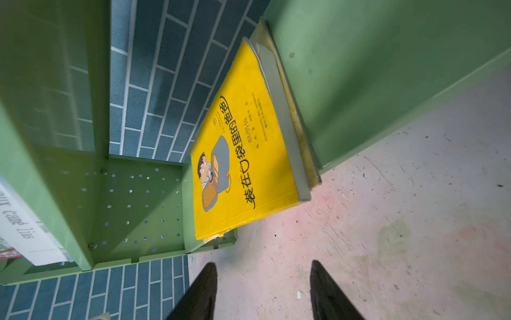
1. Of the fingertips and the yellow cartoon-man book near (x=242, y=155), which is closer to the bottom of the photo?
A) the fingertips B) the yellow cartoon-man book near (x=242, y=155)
A
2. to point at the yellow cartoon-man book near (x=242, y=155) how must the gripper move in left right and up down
15 mm left and 15 mm up
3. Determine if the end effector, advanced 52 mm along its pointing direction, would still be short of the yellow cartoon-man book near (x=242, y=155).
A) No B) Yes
B
